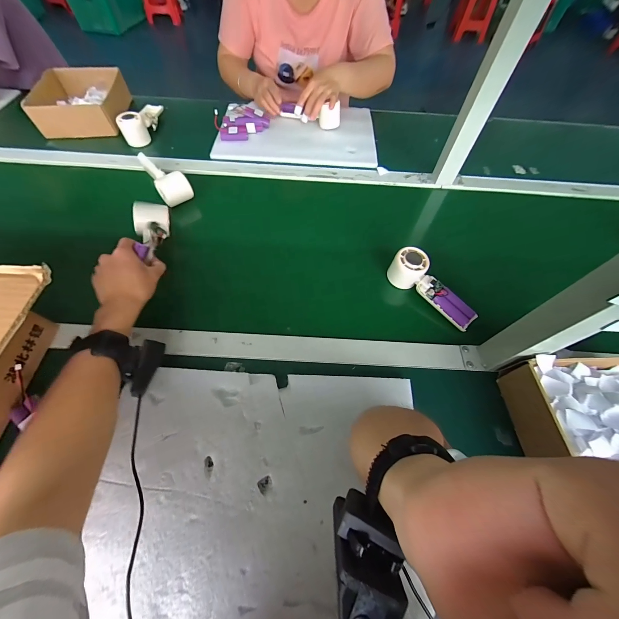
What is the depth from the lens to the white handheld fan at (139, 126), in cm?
68.5
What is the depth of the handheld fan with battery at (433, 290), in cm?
45.7
